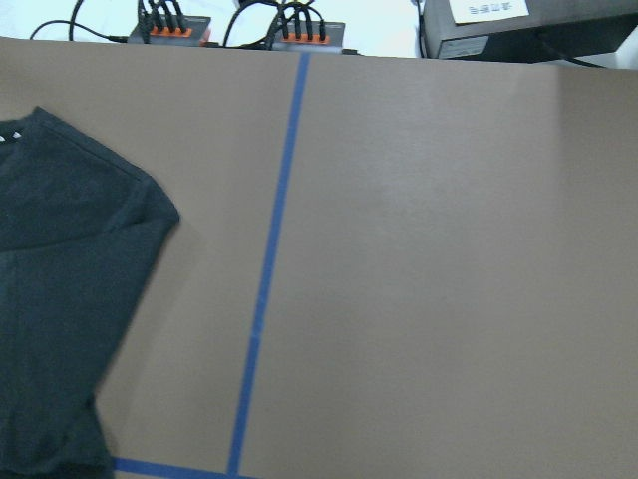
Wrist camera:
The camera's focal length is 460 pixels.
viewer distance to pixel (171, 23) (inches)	22.1
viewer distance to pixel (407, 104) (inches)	17.5
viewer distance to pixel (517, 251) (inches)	15.8
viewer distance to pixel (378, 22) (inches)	23.4
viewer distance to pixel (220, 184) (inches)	17.2
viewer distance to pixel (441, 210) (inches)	16.4
